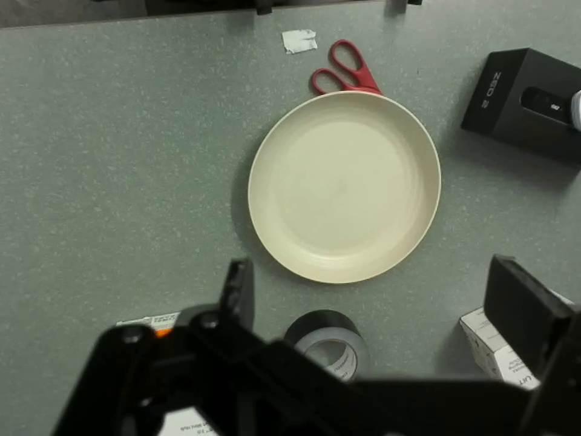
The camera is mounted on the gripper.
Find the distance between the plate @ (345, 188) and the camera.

about 599 mm

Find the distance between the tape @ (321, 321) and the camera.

about 614 mm

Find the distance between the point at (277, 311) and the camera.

about 640 mm

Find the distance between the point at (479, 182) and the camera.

about 622 mm

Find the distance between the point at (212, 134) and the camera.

about 566 mm

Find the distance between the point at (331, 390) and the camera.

about 85 mm

